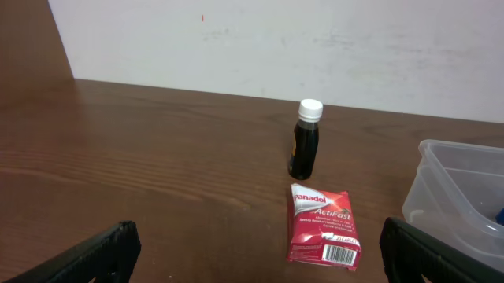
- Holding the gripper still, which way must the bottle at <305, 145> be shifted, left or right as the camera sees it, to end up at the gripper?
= left
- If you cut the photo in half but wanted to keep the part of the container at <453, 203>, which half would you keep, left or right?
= right
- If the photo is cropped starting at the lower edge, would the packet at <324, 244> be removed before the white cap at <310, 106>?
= yes
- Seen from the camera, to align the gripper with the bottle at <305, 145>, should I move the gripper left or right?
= right
